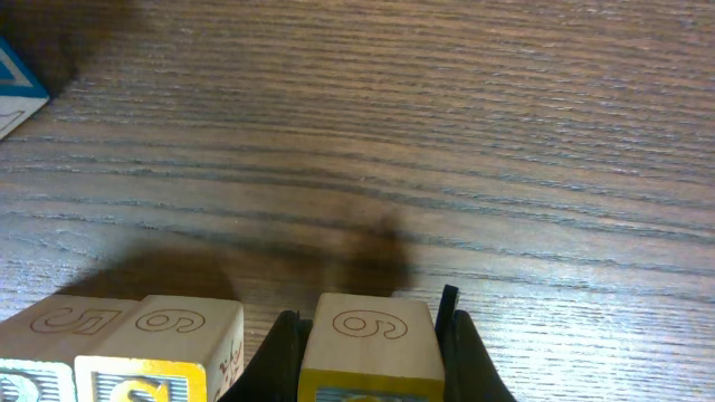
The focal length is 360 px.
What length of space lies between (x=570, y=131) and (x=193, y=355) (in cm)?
11.2

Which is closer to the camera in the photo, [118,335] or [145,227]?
[118,335]

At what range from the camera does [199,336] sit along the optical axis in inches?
3.18

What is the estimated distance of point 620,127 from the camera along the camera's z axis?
4.06 inches

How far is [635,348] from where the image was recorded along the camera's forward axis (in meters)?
0.12

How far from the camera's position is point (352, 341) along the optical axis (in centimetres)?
7.3

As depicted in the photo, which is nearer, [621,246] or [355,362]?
[355,362]

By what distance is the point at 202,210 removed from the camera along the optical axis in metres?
0.11

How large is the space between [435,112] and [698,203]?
0.279ft

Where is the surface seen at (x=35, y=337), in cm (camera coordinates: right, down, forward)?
(-7.0, 3.0, 7.9)

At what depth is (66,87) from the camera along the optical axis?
99mm

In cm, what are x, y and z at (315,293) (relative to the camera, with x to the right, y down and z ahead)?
(-1.2, 2.9, 11.3)

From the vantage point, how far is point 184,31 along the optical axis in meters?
0.10

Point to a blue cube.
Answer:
[17,83]

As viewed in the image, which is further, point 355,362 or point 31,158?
point 31,158

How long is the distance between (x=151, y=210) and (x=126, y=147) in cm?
1.9

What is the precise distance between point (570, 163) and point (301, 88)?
80 millimetres

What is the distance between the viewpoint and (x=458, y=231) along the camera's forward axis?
0.11m
